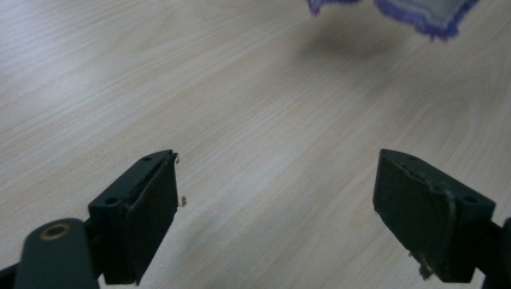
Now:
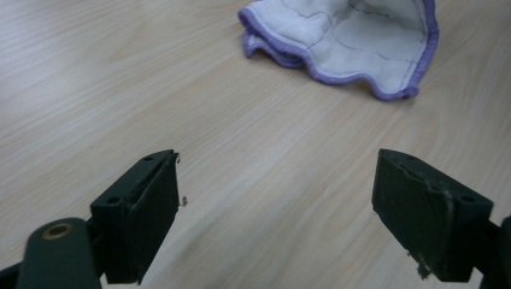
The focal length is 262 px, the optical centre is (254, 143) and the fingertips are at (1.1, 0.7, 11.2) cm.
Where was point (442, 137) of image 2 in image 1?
[473, 130]
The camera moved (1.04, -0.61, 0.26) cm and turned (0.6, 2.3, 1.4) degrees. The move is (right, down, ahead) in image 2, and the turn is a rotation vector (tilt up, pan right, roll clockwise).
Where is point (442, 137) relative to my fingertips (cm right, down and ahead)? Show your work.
In image 1: (473, 130)
Lens distortion: small
With the camera's turn undone = (473, 130) rotated by (-0.6, -2.3, -1.4) degrees = (455, 128)
Parallax in x = 455 − 442 = 13 px
Pixels from centre = 455 − 254 = 201 px
Depth = (focal length × move right − pixels from centre × move ahead) / parallax = (262 × 1.04 − 201 × 0.26) / 13 = (272.48 − 52.26) / 13 = 220.22 / 13 = 16.9 cm
Right of the camera ≈ 12.3 cm
Down from the camera ≈ -0.4 cm
Offset = (right, down, depth) − fingertips = (12.3, -0.4, 16.9) − (1.1, 0.7, 11.2) = (11.2, -1.1, 5.7) cm
Would the fingertips close on that exact spot? no
